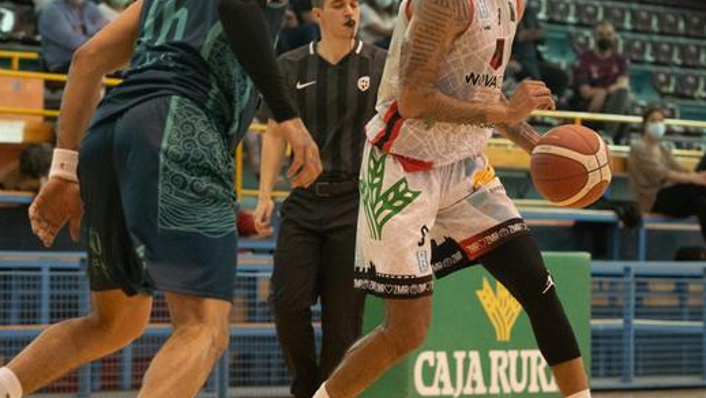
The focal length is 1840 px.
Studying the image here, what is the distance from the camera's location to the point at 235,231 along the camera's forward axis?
5067 millimetres

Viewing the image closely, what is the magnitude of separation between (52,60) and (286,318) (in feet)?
27.2

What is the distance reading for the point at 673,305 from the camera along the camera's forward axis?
578 inches

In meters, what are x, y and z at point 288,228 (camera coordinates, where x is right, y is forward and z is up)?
(-0.29, 8.34, -0.13)

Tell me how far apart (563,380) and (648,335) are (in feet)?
28.3

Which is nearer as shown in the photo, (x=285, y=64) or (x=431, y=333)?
(x=285, y=64)

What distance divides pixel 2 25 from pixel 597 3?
44.5 ft

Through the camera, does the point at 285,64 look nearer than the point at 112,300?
No

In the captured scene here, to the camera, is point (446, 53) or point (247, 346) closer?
point (446, 53)

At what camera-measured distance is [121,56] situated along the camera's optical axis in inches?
211

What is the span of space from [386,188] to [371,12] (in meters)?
14.1

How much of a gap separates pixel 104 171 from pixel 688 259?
1236 cm

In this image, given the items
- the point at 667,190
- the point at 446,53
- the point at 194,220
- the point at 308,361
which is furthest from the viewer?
the point at 667,190

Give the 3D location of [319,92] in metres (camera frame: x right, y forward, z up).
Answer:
(-0.15, 8.34, 0.49)

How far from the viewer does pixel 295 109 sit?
4.92m

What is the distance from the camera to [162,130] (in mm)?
4983

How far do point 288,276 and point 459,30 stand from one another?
92.5 inches

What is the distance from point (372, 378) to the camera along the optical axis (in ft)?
20.7

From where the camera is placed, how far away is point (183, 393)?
16.1 ft

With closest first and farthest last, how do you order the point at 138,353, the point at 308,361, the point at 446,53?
the point at 446,53
the point at 308,361
the point at 138,353

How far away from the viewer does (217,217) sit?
4985 mm

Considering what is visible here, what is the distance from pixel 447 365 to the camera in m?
12.1

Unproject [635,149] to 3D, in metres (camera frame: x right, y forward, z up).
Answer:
(2.69, 17.41, 0.47)
